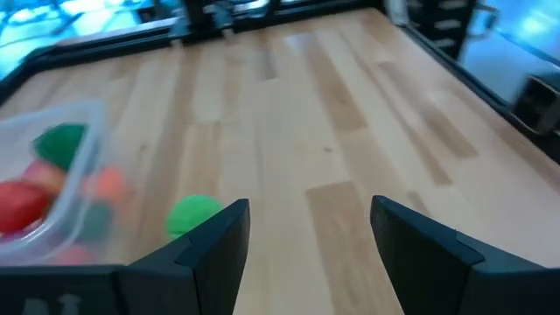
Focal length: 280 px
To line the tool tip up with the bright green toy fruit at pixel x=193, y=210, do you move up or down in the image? down
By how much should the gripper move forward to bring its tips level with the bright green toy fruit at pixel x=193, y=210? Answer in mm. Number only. 103
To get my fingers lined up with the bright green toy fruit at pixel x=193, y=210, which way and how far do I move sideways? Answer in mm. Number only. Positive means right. -82
